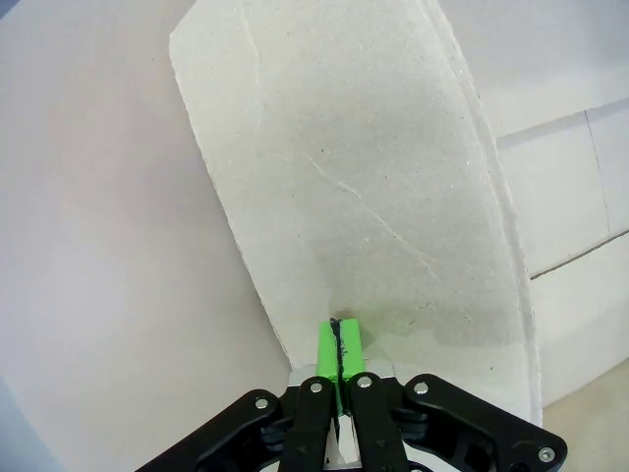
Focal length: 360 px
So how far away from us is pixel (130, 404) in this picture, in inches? The camera is 10 inches from pixel (130, 404).
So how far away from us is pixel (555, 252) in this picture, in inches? The camera is 8 inches from pixel (555, 252).
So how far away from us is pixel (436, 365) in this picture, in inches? The camera is 6 inches from pixel (436, 365).
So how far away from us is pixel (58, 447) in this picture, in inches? The camera is 11 inches from pixel (58, 447).
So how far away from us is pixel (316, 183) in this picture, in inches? The camera is 6 inches from pixel (316, 183).
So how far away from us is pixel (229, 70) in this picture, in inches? The camera is 6 inches from pixel (229, 70).
